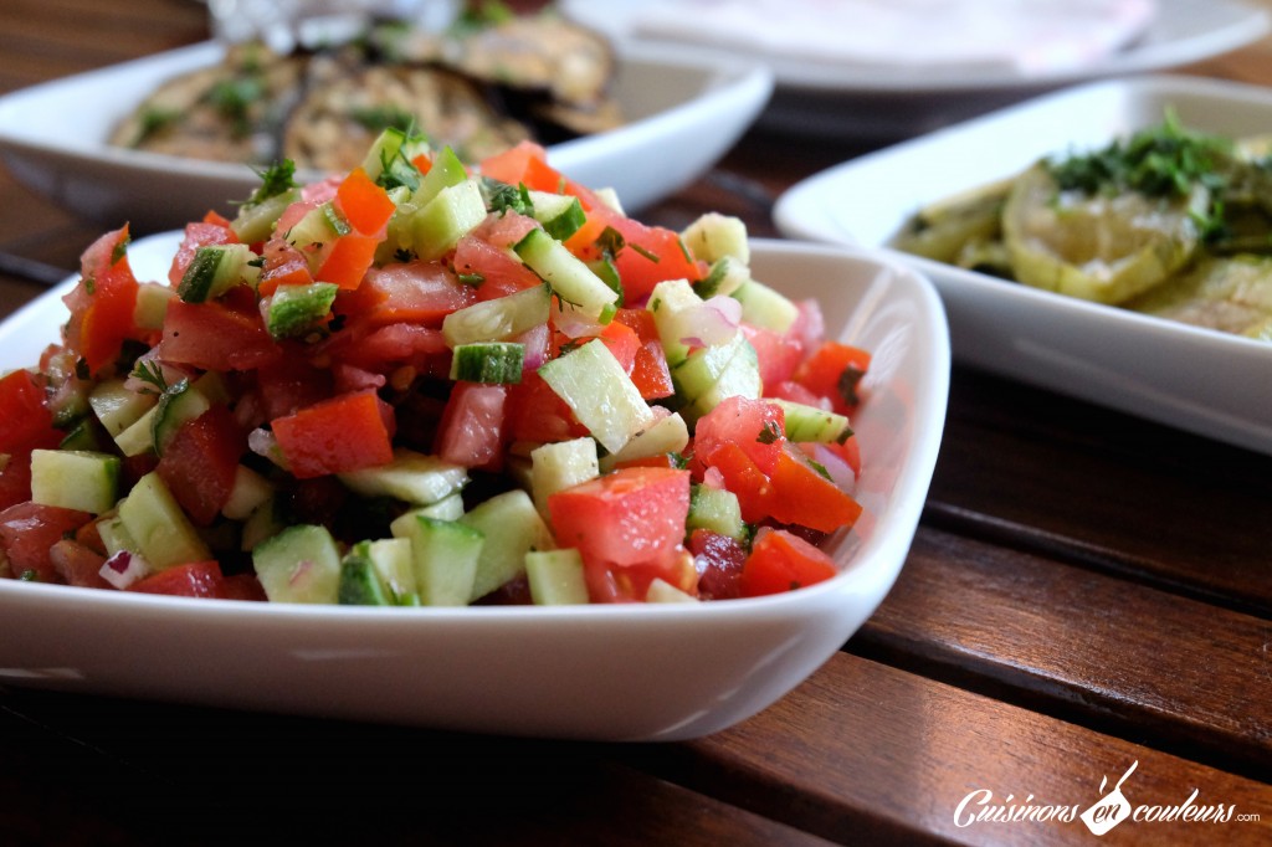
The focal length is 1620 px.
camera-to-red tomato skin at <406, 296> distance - 23 centimetres.
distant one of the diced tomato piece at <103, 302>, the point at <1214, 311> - The point at <1214, 311>.
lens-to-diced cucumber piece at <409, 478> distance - 22 centimetres.
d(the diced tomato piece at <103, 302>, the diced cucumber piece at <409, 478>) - 6 centimetres.
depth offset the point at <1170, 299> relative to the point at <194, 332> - 9 centimetres.
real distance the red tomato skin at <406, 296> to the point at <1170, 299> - 16 centimetres.
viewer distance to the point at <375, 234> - 23 centimetres.
